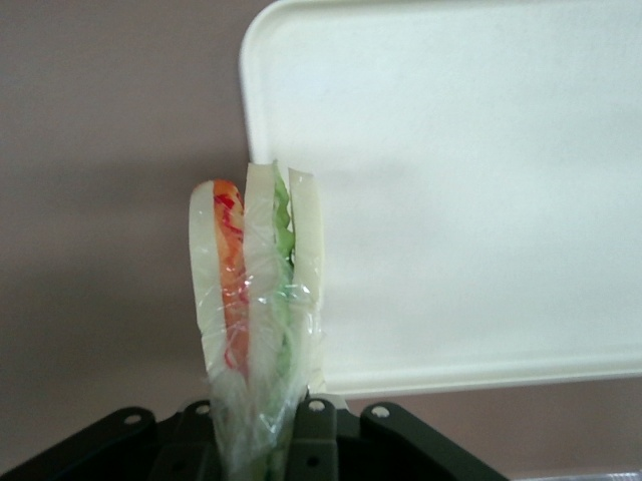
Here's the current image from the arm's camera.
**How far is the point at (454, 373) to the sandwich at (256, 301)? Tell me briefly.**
Somewhere around 23.3 cm.

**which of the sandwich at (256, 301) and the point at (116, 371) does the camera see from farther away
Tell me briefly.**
Farther: the point at (116, 371)

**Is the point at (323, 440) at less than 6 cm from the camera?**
No.

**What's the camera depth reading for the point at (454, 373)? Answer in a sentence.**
It's about 30.5 cm away.

